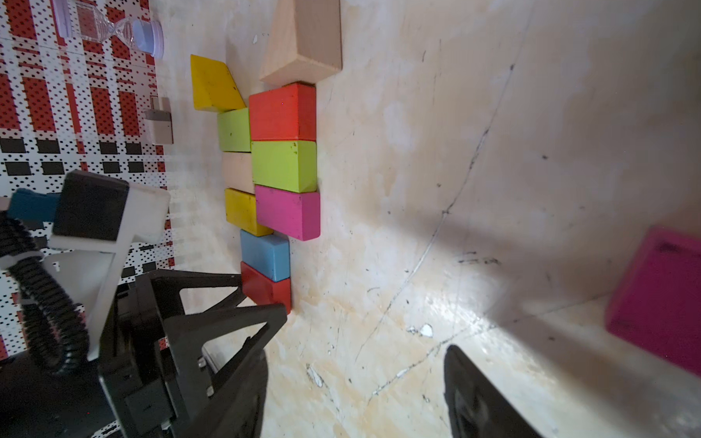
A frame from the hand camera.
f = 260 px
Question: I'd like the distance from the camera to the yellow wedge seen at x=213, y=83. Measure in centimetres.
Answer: 21.7 centimetres.

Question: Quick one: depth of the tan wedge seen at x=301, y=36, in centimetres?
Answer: 12.4 centimetres.

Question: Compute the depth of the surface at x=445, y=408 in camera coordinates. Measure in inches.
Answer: 5.1 inches.

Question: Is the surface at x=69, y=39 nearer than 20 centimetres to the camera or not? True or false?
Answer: False.

